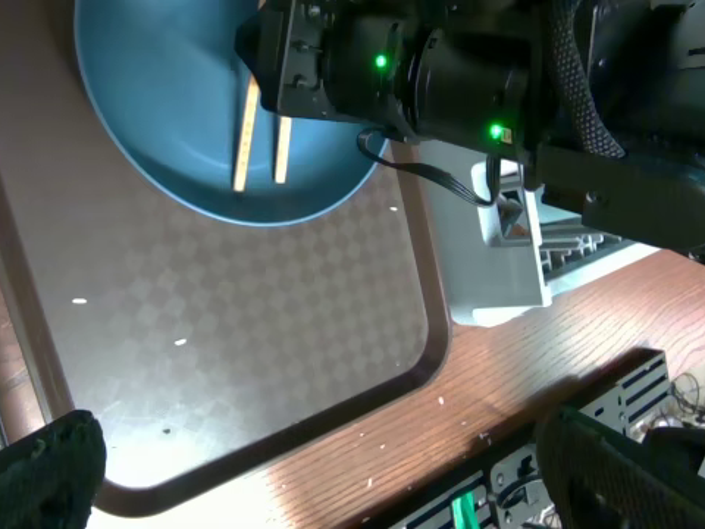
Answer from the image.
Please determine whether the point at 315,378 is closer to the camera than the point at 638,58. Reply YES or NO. NO
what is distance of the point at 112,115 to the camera 26.0cm
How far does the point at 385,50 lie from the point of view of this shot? 19.9cm
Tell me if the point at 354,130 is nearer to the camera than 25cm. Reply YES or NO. NO
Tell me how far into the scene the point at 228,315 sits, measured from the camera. 32.4cm
